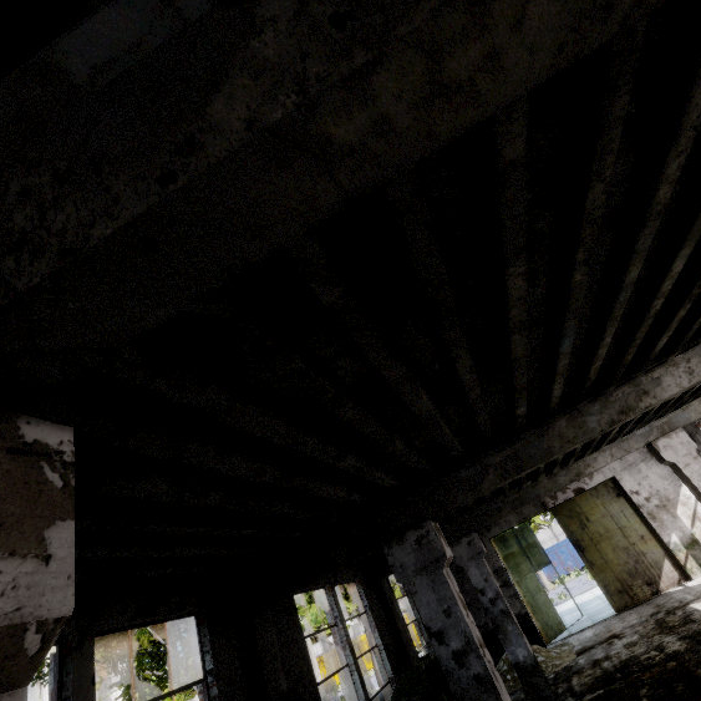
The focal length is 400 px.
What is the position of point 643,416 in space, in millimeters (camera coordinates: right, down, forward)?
(7833, 1790, 10291)

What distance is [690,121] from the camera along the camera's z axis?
2.07 metres

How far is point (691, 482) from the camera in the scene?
30.9 ft

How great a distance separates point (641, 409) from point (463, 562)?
715 centimetres

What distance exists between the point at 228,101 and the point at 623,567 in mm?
18864

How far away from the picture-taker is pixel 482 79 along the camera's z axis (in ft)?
2.92

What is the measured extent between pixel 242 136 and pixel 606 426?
20.7ft

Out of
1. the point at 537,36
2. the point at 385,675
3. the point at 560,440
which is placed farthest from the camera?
the point at 385,675

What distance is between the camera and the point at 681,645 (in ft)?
28.4

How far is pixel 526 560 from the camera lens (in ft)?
53.1

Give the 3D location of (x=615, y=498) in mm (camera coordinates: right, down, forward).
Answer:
(10417, 5845, 15076)

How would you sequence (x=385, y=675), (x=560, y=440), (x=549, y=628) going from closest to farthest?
(x=560, y=440) < (x=385, y=675) < (x=549, y=628)

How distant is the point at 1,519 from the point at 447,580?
5654mm

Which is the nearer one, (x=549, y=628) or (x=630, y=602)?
(x=630, y=602)

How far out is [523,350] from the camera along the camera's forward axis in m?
3.64

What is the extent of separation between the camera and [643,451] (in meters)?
15.1

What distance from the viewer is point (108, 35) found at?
0.88 m

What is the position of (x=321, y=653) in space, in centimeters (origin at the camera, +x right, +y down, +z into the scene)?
(-248, 2713, 3519)

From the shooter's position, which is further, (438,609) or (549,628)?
(549,628)

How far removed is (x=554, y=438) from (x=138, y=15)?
622cm

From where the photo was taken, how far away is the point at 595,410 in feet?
18.3

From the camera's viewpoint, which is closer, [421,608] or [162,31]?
[162,31]

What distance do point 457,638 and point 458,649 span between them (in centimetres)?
12
